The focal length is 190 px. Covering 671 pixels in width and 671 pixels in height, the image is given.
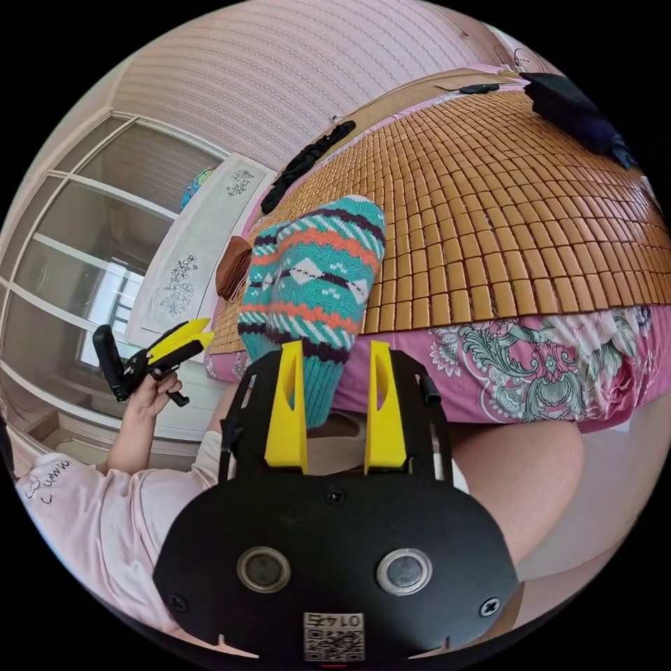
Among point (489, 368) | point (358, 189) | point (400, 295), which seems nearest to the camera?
point (489, 368)

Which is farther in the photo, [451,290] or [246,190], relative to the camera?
[246,190]

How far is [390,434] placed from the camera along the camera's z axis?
0.066 m

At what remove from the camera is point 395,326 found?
0.790ft

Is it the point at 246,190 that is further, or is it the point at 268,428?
the point at 246,190

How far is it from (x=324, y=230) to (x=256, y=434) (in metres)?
0.225

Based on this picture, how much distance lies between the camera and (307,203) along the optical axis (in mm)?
591

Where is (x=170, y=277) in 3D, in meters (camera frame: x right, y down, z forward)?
(-1.034, -0.414, 0.930)

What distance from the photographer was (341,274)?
0.219 metres

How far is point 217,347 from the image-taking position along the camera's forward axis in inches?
32.44

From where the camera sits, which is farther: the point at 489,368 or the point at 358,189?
the point at 358,189

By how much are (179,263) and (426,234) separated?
55.02 inches

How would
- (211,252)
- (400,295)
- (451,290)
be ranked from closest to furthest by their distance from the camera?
1. (451,290)
2. (400,295)
3. (211,252)

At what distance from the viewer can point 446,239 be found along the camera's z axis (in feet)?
0.700

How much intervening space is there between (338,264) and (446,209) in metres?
0.190

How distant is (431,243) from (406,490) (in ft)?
0.920

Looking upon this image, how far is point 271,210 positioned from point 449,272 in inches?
45.23

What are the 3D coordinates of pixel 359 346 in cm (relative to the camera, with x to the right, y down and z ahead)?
(3.5, 0.5, 27.7)

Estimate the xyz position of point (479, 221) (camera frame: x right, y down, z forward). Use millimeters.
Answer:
(187, -158, 182)

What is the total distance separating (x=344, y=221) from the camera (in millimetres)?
210

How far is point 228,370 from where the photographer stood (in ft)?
2.117

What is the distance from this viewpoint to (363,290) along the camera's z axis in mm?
238

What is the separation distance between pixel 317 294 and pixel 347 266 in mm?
50
